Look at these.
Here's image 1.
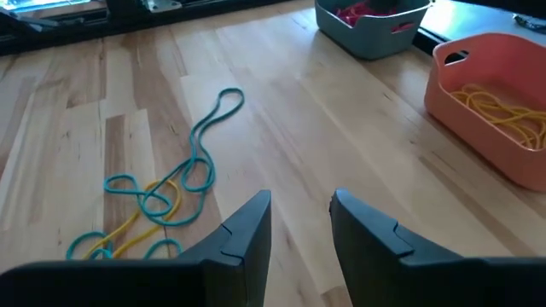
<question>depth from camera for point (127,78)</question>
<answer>35.3 centimetres</answer>
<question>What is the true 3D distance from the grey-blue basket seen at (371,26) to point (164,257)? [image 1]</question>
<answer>31.8 centimetres</answer>
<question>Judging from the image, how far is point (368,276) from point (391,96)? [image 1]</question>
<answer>27.7 centimetres</answer>
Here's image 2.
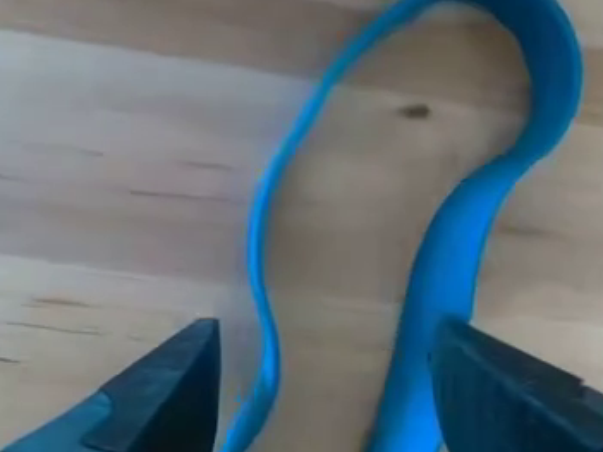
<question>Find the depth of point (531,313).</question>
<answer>12.1 centimetres</answer>
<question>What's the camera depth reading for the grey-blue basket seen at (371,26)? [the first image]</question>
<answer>32.2 centimetres</answer>
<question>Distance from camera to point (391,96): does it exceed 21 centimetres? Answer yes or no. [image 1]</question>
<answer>yes</answer>
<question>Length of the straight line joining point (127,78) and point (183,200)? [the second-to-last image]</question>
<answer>22.0 centimetres</answer>
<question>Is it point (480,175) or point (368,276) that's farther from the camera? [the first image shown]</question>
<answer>point (480,175)</answer>
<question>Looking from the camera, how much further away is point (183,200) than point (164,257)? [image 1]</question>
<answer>3.1 centimetres</answer>
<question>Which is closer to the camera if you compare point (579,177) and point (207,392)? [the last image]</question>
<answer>point (207,392)</answer>
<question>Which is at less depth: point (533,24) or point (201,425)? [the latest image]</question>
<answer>point (201,425)</answer>
